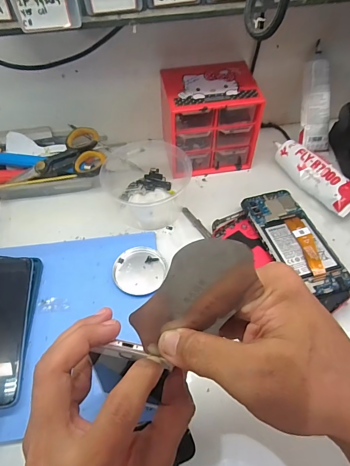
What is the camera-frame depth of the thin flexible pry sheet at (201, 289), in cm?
20.2
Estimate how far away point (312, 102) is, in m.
0.489
